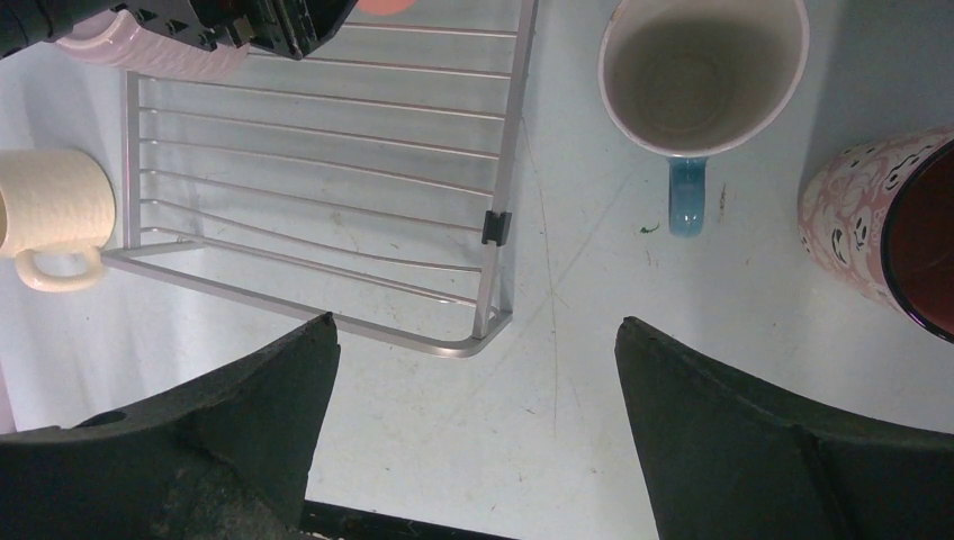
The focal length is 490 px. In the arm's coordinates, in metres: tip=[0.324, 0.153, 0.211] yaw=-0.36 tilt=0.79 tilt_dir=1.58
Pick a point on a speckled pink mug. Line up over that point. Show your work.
Speckled pink mug: pixel (849, 197)
Spot straight below the gripper: (576, 248)
Gap right in the image ≈ 0.132 m
Gap up in the image ≈ 0.038 m
Image right, in the arm's axes = (cos(yaw), sin(yaw)) = (cos(-0.36), sin(-0.36)) = (0.936, -0.352)
Image up, in the arm's axes = (-sin(yaw), cos(yaw)) = (0.352, 0.936)
Move = gap right · image right + gap up · image up = 0.132 · (0.936, -0.352) + 0.038 · (0.352, 0.936) = (0.137, -0.011) m
Target = tip + move = (0.324, 0.153) + (0.137, -0.011) = (0.461, 0.142) m
Length of the move = √(0.137² + (-0.011)²) = 0.137 m
Already lined up (within 0.02 m)? 0.137 ≥ 0.02, so no
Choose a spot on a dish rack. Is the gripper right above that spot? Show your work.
Dish rack: pixel (320, 179)
Spot straight below the gripper: (576, 248)
Gap right in the image ≈ -0.207 m
Gap up in the image ≈ 0.048 m
Image right, in the arm's axes = (cos(yaw), sin(yaw)) = (cos(-0.36), sin(-0.36)) = (0.936, -0.352)
Image up, in the arm's axes = (-sin(yaw), cos(yaw)) = (0.352, 0.936)
Move = gap right · image right + gap up · image up = -0.207 · (0.936, -0.352) + 0.048 · (0.352, 0.936) = (-0.177, 0.118) m
Target = tip + move = (0.324, 0.153) + (-0.177, 0.118) = (0.147, 0.271) m
Length of the move = √((-0.177)² + 0.118²) = 0.213 m
Lined up (within 0.02 m)? 0.213 ≥ 0.02, so no
